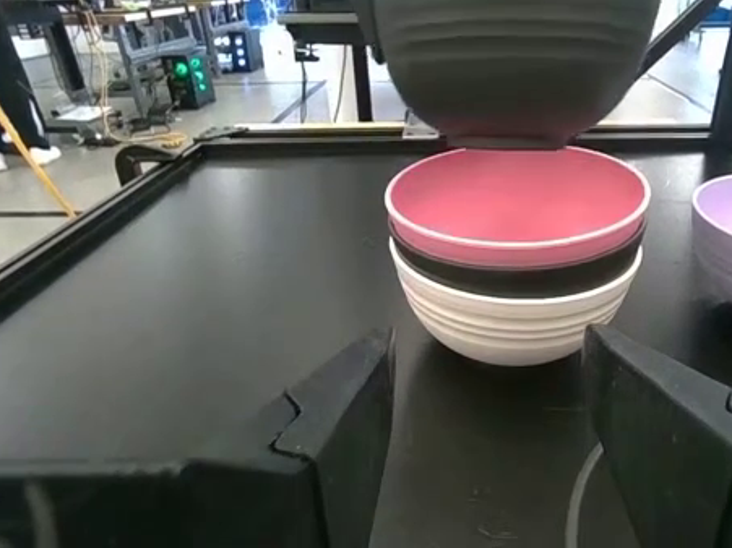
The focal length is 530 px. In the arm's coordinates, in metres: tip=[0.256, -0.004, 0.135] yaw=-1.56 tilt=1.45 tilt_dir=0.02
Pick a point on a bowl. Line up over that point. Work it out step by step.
Bowl: pixel (513, 46)
Where the gripper would land: below the image
Offset right in the image ≈ 0.019 m
Offset up in the image ≈ 0.142 m
Image right, in the arm's axes = (cos(yaw), sin(yaw)) = (cos(-1.56), sin(-1.56)) = (0.011, -1.000)
Image up, in the arm's axes = (-sin(yaw), cos(yaw)) = (1.000, 0.011)
Move = offset right × image right + offset up × image up = 0.019 × (0.011, -1.000) + 0.142 × (1.000, 0.011) = (0.142, -0.017) m
Target = tip + move = (0.256, -0.004) + (0.142, -0.017) = (0.398, -0.021) m
Length of the move = √(0.142² + (-0.017)²) = 0.143 m
Already lined up (within 0.02 m)? 0.143 ≥ 0.02, so no
